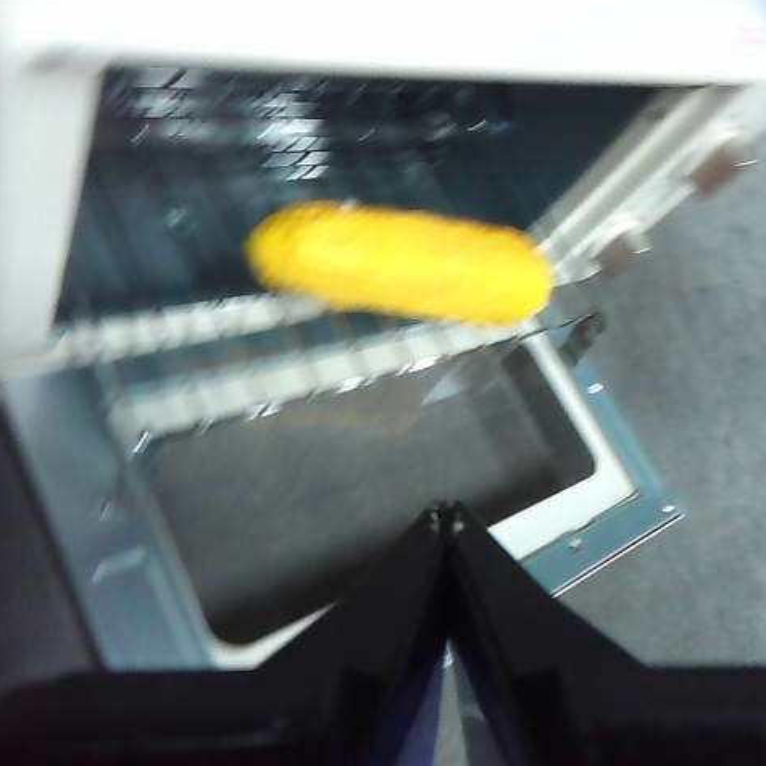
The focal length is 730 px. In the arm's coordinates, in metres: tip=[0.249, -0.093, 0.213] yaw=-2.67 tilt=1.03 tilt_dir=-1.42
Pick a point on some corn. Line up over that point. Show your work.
Corn: pixel (381, 258)
Where the gripper would land: (192, 733)
Gap right in the picture ~ 0.023 m
Gap up in the picture ~ 0.162 m
Picture right, in the arm's axes = (cos(yaw), sin(yaw)) = (cos(-2.67), sin(-2.67)) = (-0.891, -0.454)
Picture up, in the arm's axes = (-sin(yaw), cos(yaw)) = (0.454, -0.891)
Move = gap right * picture right + gap up * picture up = 0.023 * (-0.891, -0.454) + 0.162 * (0.454, -0.891) = (0.053, -0.155) m
Target = tip + move = (0.249, -0.093) + (0.053, -0.155) = (0.302, -0.248) m
Distance to move = sqrt(0.053**2 + (-0.155)**2) = 0.164 m
Lined up before moving (within 0.02 m)? 0.164 >= 0.02, so no
